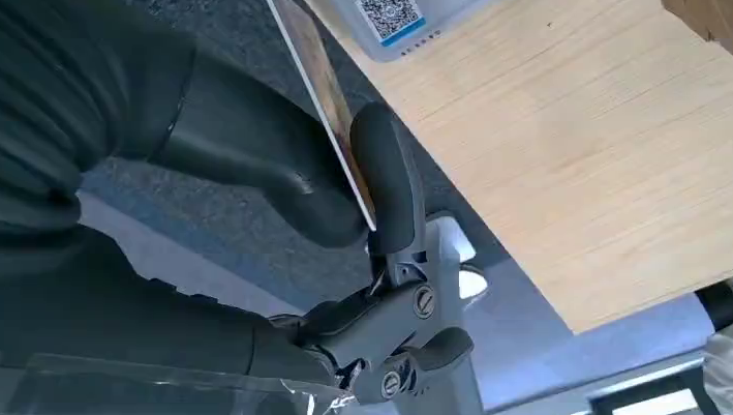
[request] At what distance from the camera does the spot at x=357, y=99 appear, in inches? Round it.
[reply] 45in
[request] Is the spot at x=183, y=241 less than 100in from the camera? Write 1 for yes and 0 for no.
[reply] 1
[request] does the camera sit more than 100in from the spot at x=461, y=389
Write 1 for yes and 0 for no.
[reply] 0
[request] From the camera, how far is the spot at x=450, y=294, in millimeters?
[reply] 1407mm
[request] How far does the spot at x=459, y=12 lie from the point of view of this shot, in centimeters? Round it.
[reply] 20cm
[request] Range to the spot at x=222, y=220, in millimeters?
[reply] 1416mm
